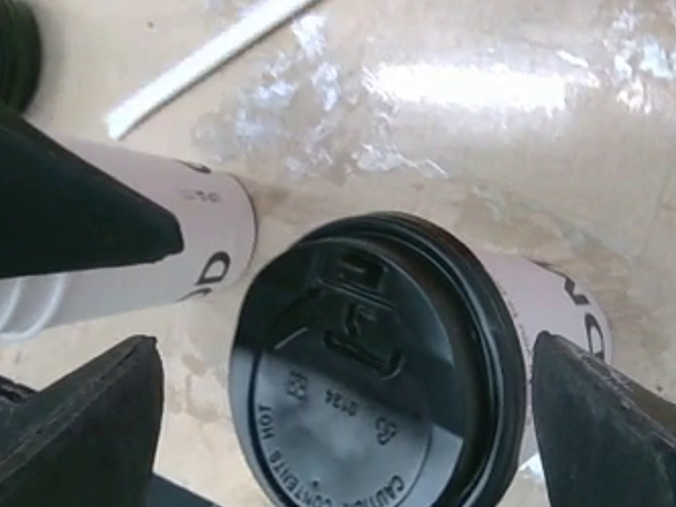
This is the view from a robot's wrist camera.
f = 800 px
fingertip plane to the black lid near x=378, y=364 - 26 millimetres
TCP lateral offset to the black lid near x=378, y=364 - right 8 millimetres
